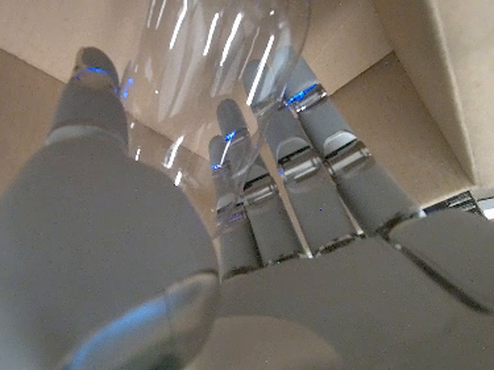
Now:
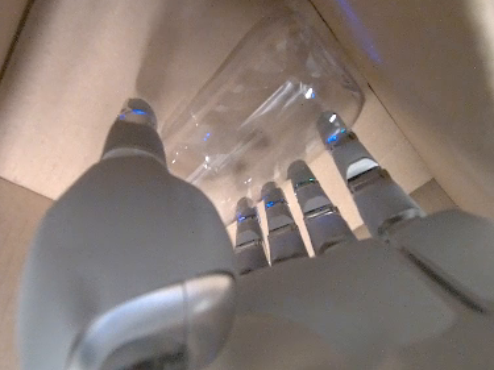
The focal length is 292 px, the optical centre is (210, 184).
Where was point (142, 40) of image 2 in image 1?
out of view
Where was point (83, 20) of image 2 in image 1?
out of view
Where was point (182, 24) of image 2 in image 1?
out of view
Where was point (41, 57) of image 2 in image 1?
out of view
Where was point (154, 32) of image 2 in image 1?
out of view
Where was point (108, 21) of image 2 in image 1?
out of view
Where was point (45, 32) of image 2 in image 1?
out of view
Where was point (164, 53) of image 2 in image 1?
out of view
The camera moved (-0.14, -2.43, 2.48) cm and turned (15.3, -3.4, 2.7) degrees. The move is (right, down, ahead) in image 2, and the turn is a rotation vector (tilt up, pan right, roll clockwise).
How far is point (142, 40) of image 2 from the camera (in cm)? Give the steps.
Match in image 1: out of view, so can't triangulate
Depth by eye: about 15.8 cm
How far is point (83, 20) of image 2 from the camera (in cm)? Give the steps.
Match in image 1: out of view, so can't triangulate
Depth by eye: about 14.8 cm
